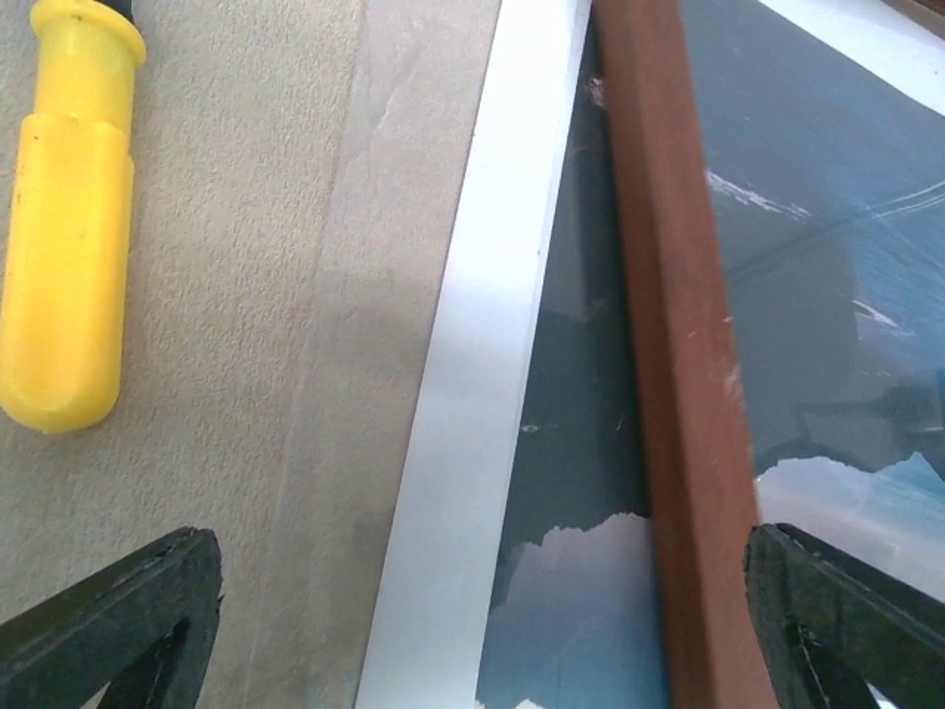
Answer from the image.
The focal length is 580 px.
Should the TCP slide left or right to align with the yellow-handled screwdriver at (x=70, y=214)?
left
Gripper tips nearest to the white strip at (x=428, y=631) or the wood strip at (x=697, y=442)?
the white strip
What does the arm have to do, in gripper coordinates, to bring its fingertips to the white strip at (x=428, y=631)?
0.011 meters left, then 0.033 meters down, then 0.013 meters forward
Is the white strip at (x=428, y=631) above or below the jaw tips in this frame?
below
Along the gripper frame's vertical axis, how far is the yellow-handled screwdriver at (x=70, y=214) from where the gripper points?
0.051 meters up
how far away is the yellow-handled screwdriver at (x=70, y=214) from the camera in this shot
0.100 meters
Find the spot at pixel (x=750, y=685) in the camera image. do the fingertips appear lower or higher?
higher
